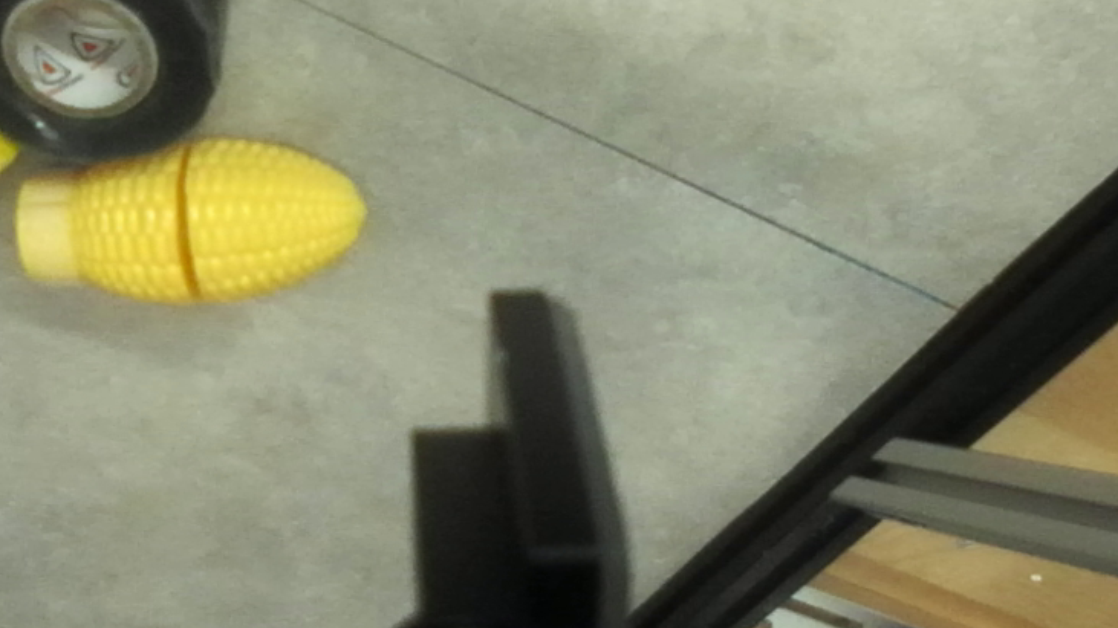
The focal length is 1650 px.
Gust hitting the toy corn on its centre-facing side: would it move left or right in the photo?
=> left
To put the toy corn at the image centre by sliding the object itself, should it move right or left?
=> right
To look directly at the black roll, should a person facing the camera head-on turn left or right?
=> right
